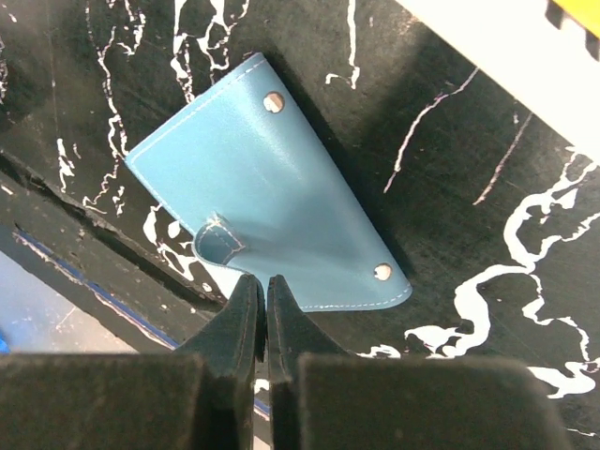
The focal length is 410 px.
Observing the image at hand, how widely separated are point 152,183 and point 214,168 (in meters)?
0.036

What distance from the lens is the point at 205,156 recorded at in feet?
0.495

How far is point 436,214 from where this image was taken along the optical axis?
147 millimetres

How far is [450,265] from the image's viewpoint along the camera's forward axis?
0.157 meters

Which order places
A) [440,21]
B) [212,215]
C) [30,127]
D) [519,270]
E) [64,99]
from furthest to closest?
[30,127] > [64,99] > [212,215] > [519,270] > [440,21]

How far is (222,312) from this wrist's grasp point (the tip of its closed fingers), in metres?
0.046

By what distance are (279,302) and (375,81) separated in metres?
0.073

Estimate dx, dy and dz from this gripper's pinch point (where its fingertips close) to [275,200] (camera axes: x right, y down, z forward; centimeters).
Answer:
(0.4, -3.0, 0.3)

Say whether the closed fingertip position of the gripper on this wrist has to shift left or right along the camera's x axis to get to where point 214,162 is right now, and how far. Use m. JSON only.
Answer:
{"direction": "left", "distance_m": 0.019}

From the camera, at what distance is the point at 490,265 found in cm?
15.0

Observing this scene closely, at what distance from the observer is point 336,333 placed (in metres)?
0.212

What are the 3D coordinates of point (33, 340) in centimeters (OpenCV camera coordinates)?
(-35.5, 15.4, 51.0)

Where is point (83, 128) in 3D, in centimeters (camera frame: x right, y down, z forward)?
(-11.1, -5.0, 20.1)

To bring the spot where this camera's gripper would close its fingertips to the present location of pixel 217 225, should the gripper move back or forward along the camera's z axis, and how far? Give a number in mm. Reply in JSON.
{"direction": "forward", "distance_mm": 18}

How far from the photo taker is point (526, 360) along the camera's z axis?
169mm

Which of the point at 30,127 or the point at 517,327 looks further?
the point at 30,127

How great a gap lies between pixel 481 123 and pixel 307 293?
0.094 metres

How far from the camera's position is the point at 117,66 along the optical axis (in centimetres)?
16.7

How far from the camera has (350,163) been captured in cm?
14.9

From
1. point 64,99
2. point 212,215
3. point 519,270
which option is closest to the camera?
point 519,270

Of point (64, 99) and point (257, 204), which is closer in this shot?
point (257, 204)

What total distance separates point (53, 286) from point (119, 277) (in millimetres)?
109

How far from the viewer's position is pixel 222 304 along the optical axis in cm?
25.2

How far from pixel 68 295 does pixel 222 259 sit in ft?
0.827

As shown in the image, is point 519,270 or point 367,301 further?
point 367,301

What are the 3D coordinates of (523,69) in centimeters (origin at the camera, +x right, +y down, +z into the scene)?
(3.9, -2.7, 7.3)

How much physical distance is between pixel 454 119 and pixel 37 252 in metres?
0.331
